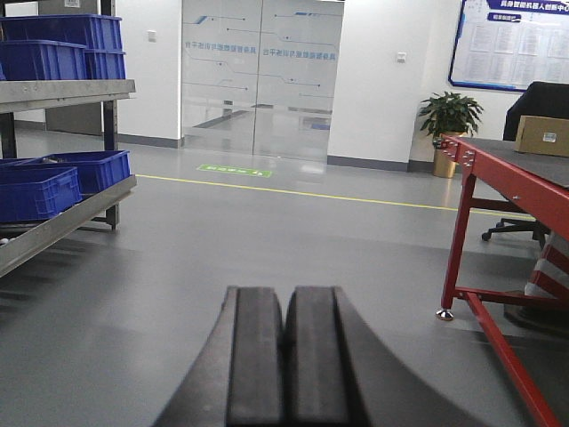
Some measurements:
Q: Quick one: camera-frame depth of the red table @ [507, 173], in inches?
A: 57.1
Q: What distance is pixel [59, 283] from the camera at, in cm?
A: 202.8
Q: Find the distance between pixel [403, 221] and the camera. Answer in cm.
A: 326.1
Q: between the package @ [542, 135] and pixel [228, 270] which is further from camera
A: pixel [228, 270]
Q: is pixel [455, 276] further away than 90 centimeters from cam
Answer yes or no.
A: yes
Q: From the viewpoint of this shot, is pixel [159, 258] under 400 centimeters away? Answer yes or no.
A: yes
